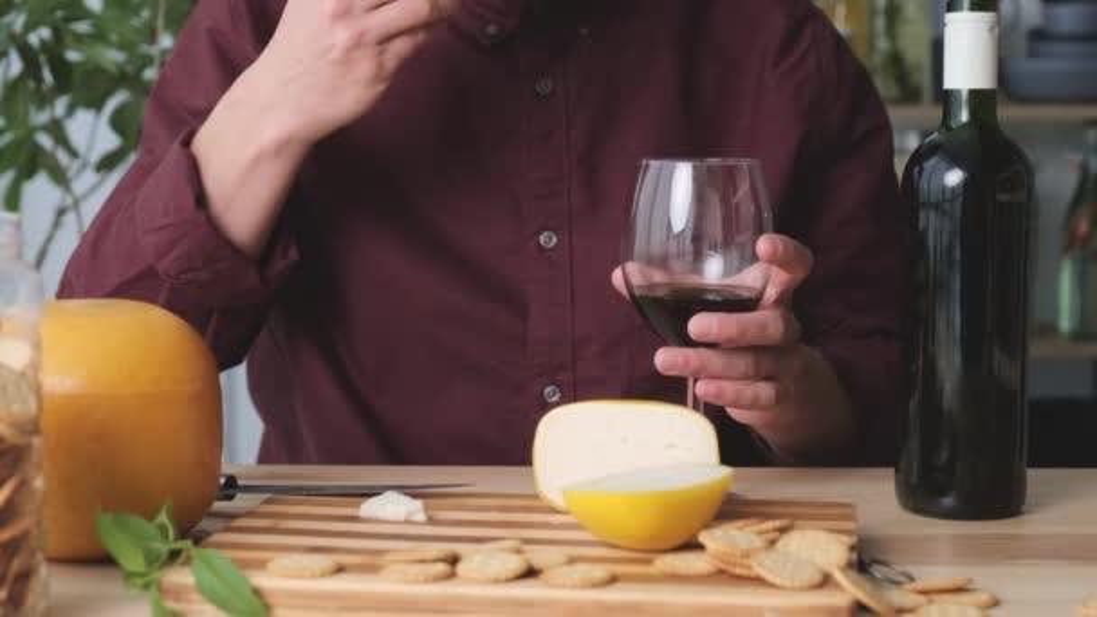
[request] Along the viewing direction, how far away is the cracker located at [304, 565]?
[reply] Estimated at 4.4 feet.
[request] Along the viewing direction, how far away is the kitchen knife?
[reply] Estimated at 5.1 feet.
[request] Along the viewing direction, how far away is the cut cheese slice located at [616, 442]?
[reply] Estimated at 4.9 feet.
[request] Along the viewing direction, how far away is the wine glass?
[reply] Estimated at 4.9 feet.
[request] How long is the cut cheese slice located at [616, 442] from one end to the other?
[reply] 0.4 feet.
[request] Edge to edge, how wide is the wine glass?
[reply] I'd say 0.3 feet.
